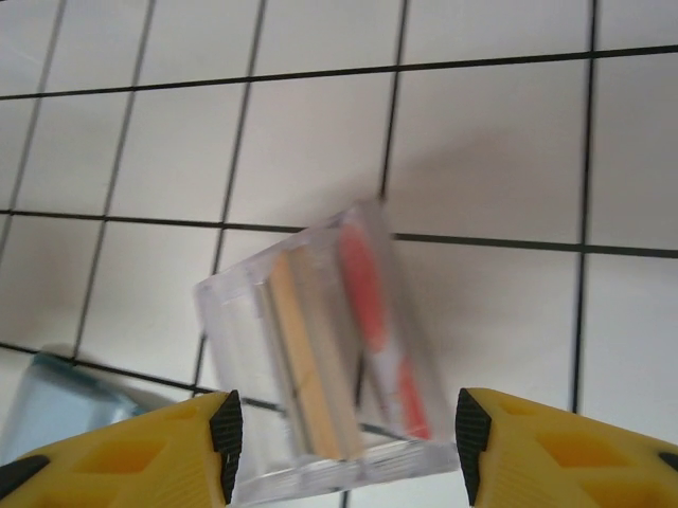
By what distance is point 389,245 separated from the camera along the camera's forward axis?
226mm

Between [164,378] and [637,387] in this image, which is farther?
[164,378]

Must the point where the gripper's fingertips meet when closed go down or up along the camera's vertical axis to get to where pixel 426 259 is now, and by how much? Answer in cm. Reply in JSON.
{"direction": "up", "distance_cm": 3.4}

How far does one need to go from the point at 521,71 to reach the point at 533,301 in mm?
121

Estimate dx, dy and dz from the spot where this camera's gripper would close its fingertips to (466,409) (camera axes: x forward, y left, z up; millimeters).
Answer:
(-7, -24, 3)

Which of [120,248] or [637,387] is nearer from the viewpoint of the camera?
[637,387]

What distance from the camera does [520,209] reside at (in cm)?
20.8

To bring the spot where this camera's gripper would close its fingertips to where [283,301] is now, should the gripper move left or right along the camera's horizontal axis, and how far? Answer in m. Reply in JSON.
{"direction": "left", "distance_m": 0.027}

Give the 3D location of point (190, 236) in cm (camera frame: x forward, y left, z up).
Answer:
(26.9, 9.5, 1.4)

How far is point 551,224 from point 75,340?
303 millimetres

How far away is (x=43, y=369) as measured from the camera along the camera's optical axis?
272mm

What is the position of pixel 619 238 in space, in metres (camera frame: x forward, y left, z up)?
(0.192, -0.130, 0.009)

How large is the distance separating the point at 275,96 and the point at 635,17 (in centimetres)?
19.8

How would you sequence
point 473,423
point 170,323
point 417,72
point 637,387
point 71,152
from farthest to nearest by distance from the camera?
1. point 71,152
2. point 170,323
3. point 417,72
4. point 637,387
5. point 473,423

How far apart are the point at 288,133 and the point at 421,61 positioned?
8.8 centimetres

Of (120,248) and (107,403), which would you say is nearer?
(107,403)

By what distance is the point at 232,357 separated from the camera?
244mm

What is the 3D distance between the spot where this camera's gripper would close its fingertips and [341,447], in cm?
7.0

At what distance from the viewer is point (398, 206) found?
0.748ft

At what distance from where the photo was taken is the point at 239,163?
10.48 inches

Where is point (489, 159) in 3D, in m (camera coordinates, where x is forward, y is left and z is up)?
(0.217, -0.079, 0.052)

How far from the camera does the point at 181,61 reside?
11.75 inches

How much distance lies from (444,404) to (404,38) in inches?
8.10

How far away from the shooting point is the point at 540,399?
0.190m

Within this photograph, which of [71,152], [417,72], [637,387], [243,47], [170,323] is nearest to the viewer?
[637,387]

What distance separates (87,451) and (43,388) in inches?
10.02

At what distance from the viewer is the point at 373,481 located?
207 mm
